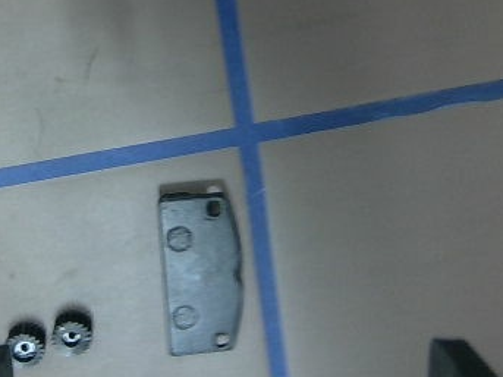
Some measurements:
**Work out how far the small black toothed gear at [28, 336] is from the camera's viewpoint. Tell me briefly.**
From the lens, the small black toothed gear at [28, 336] is about 362 millimetres away.

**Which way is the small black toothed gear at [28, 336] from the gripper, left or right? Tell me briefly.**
To reach the small black toothed gear at [28, 336], the hand has to go left.

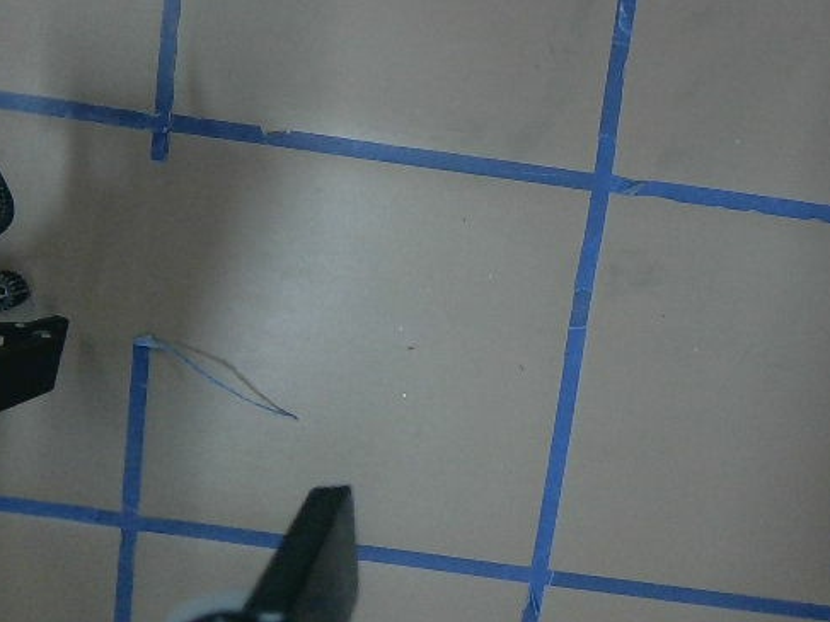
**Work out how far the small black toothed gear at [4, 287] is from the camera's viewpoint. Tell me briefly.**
From the lens, the small black toothed gear at [4, 287] is about 447 millimetres away.

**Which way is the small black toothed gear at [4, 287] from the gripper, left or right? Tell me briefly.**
To reach the small black toothed gear at [4, 287], the hand has to go left.

